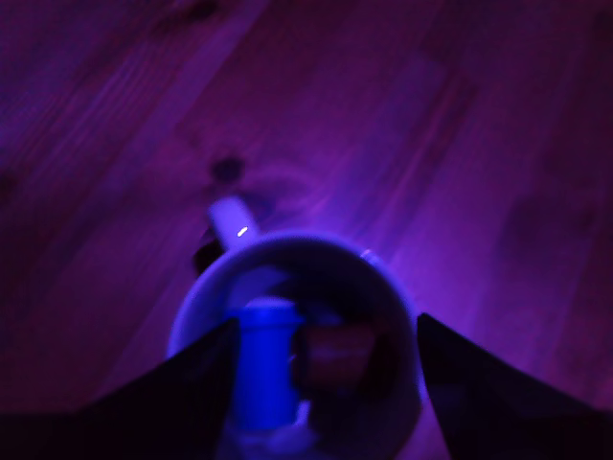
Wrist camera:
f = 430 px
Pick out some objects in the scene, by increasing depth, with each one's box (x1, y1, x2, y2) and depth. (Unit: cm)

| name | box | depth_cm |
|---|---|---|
| red cylinder | [291, 323, 376, 391] | 14.9 |
| blue plastic cylinder | [227, 299, 302, 430] | 14.9 |

